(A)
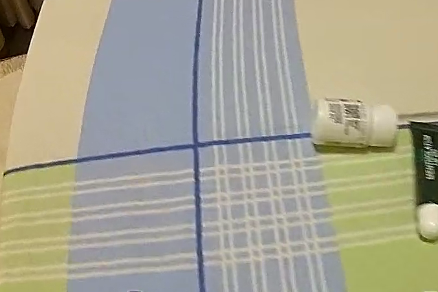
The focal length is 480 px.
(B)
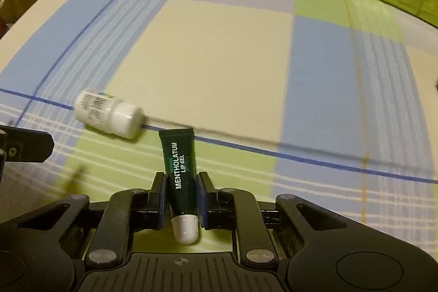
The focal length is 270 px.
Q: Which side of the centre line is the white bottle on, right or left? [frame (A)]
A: right
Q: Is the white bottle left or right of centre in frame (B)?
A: left
